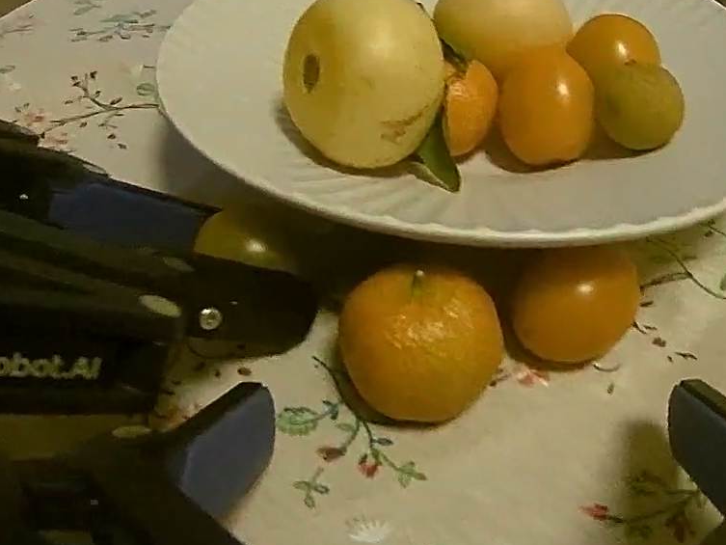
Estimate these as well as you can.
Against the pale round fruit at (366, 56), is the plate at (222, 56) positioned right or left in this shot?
left
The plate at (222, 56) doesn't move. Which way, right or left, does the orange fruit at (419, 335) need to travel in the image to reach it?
left
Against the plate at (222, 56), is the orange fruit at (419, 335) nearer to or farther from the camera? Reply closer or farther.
closer
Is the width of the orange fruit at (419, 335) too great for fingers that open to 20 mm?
yes
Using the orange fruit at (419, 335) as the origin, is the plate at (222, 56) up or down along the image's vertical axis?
up
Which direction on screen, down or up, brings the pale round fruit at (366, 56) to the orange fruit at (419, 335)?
down
